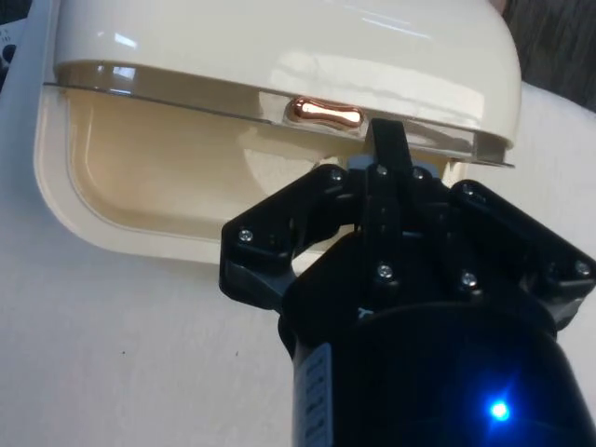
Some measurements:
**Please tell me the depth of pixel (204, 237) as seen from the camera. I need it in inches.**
18.0 inches from the camera.

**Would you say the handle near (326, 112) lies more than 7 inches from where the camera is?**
yes

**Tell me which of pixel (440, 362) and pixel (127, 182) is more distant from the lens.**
Pixel (127, 182) is more distant.

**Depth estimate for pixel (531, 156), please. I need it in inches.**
Roughly 26.9 inches.

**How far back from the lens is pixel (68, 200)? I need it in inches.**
Depth: 16.7 inches.

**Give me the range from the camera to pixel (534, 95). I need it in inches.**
I'd estimate 26.5 inches.

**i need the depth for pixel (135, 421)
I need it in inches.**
Pixel (135, 421) sits about 23.7 inches away.

